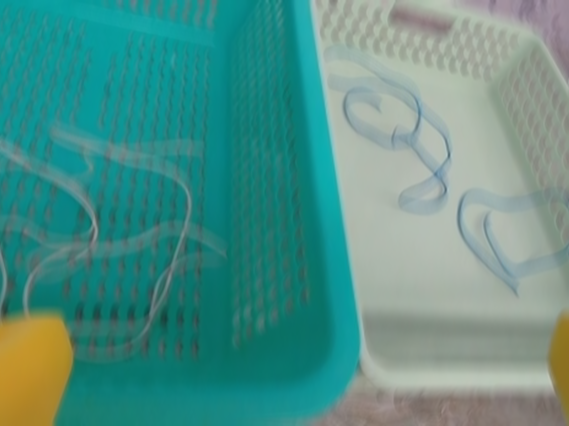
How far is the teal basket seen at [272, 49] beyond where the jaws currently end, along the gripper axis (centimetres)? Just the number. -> 26.0
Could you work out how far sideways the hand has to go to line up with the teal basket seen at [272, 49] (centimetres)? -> left by 2.5
